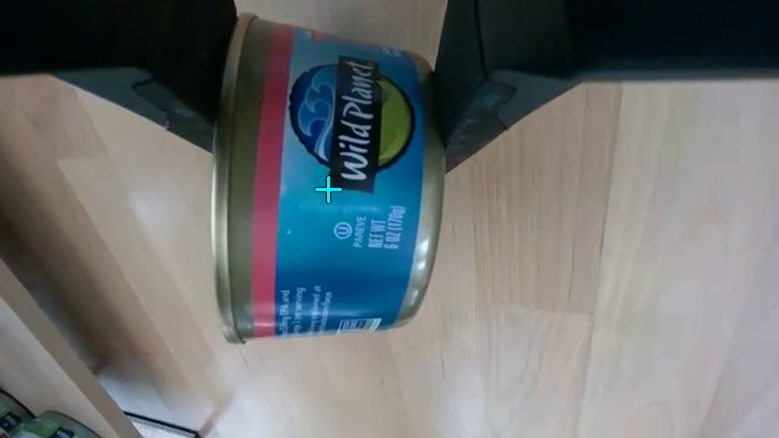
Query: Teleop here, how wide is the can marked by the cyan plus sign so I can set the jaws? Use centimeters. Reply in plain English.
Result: The can marked by the cyan plus sign has a width of 4.5cm.
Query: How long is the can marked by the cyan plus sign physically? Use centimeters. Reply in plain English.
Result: In the real world, the longest dimension of the can marked by the cyan plus sign is about 6.8cm.
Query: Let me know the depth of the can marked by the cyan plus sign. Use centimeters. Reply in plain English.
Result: In this image, the depth of the can marked by the cyan plus sign is roughly 7.6cm.
